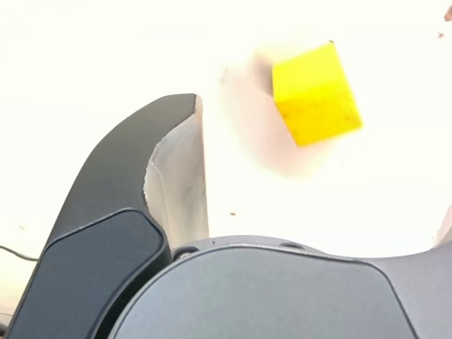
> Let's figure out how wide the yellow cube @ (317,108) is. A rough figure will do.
0.04 m
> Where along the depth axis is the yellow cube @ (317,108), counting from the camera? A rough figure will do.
0.20 m
